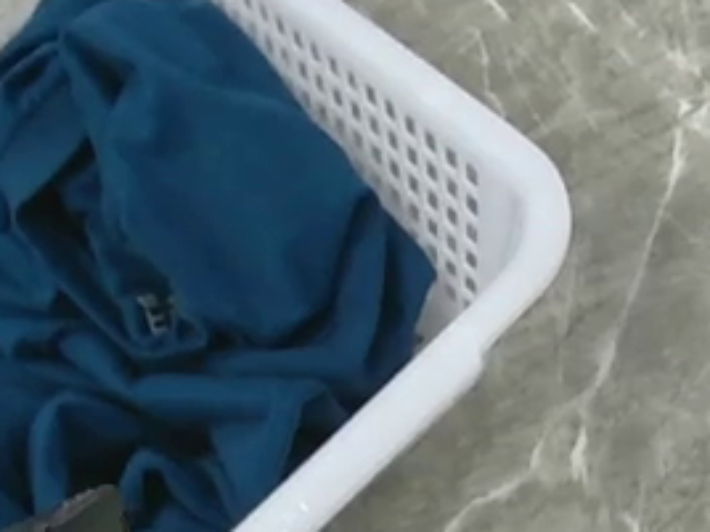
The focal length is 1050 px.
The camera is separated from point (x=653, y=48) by 0.46 meters.
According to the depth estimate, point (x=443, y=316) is 0.41 meters from the camera.
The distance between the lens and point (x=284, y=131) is 0.38 meters.
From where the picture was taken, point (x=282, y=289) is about 0.38 meters away.
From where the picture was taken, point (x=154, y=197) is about 0.38 meters away.
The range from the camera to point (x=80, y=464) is 0.36 meters.
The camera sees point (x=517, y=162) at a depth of 0.32 meters.
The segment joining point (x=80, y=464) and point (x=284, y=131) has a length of 0.14 meters.
